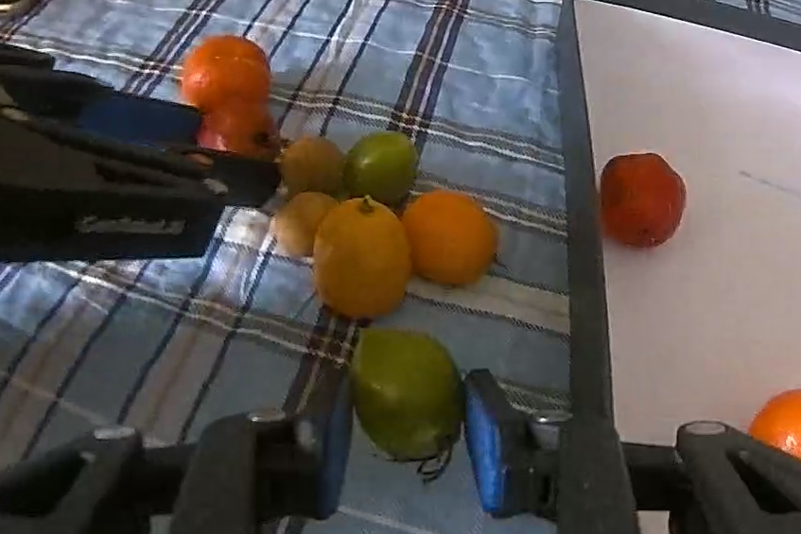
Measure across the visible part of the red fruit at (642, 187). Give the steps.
Real span ≈ 3.3 cm
Opposite edges: (642, 154), (642, 247)
Span in pixels = 247 − 154 = 93 px
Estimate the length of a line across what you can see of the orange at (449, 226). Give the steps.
Real span ≈ 3.2 cm
Opposite edges: (441, 190), (463, 285)
Span in pixels = √((463 − 441)² + (285 − 190)²) = 98 px
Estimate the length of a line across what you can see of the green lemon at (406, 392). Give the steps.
Real span ≈ 2.7 cm
Opposite edges: (406, 331), (406, 459)
Span in pixels = 459 − 331 = 128 px
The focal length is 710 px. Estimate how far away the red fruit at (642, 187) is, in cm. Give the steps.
Distance = focal length × real span / span in pixels = 710 × 3.3 / 93 = 25.2 cm
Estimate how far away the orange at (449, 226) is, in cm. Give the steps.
Distance = focal length × real span / span in pixels = 710 × 3.2 / 98 = 23.2 cm
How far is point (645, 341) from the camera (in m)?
0.22
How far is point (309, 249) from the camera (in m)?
0.23
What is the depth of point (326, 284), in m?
0.22
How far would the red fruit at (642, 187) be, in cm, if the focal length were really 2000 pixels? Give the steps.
Distance = focal length × real span / span in pixels = 2000 × 3.3 / 93 = 71.0 cm
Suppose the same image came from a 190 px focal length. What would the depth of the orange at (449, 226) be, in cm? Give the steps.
Distance = focal length × real span / span in pixels = 190 × 3.2 / 98 = 6.2 cm
